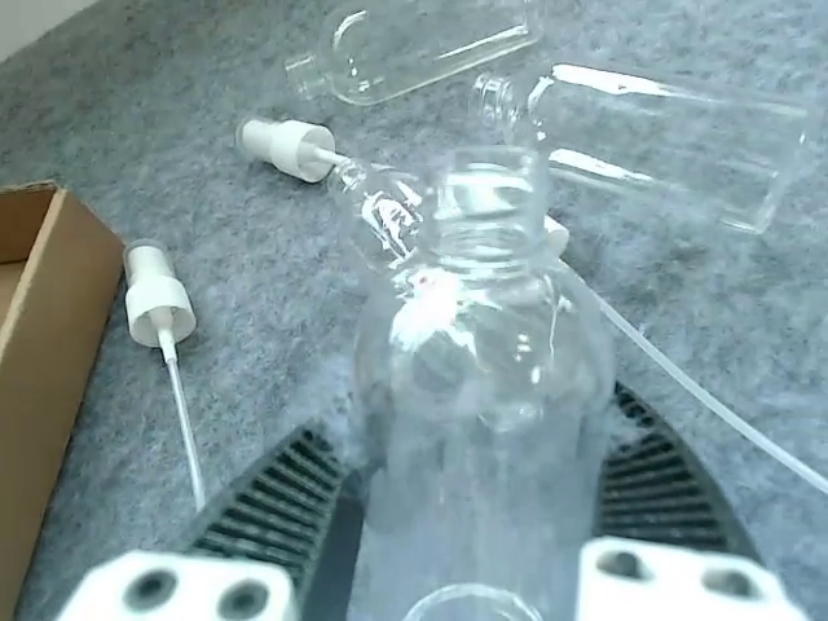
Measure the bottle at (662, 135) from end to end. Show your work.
True size ≈ 12.9 cm
Endpoints: (476, 81), (790, 172)
Apparent size = sqrt((790 - 476)^2 + (172 - 81)^2) = 327 px
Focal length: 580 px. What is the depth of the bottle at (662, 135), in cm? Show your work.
Depth = focal length * true size / apparent size = 580 * 12.9 / 327 = 22.9 cm
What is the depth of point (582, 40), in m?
0.258
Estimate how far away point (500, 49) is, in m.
0.266
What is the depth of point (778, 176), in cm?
20.8
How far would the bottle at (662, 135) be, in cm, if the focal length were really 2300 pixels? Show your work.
Depth = focal length * true size / apparent size = 2300 * 12.9 / 327 = 90.7 cm
